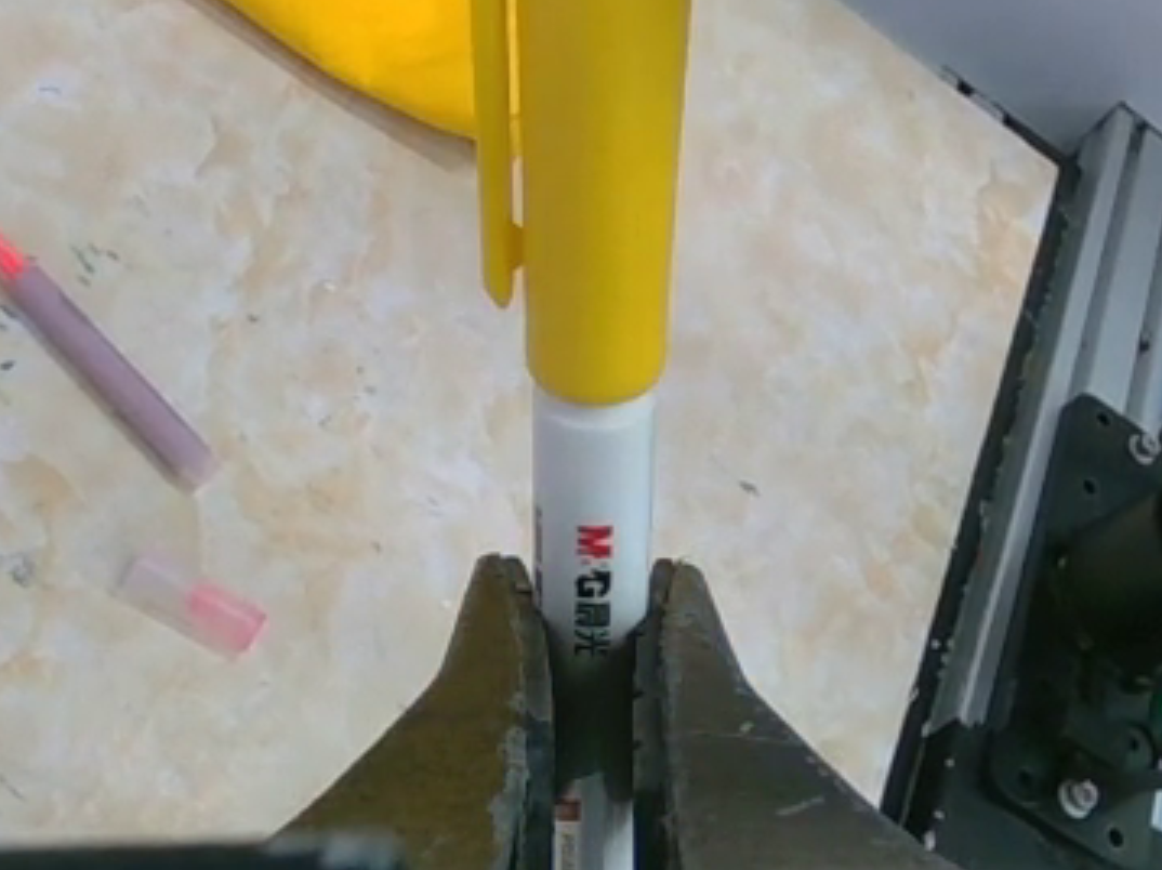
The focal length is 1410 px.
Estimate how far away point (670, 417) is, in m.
0.51
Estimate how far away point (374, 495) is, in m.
0.44
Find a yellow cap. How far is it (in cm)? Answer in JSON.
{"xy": [598, 60], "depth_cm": 9.0}
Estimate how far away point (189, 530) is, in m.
0.40
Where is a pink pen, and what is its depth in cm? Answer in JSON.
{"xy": [89, 352], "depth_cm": 40.8}
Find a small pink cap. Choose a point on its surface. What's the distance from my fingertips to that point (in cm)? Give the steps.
Where the fingertips would meet: pixel (604, 598), depth ≈ 14.9 cm
Small pink cap: pixel (193, 602), depth ≈ 39.5 cm
Forward = object depth − fingertip depth = 39.5 − 14.9 = 24.6 cm
Right of the fingertips ≈ -11.6 cm
Down from the fingertips ≈ 3.3 cm
Total distance = √(forward² + right² + down²) = √(24.6² + (-11.6)² + 3.3²) = 27.4 cm
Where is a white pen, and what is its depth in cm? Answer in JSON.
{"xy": [598, 488], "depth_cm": 11.2}
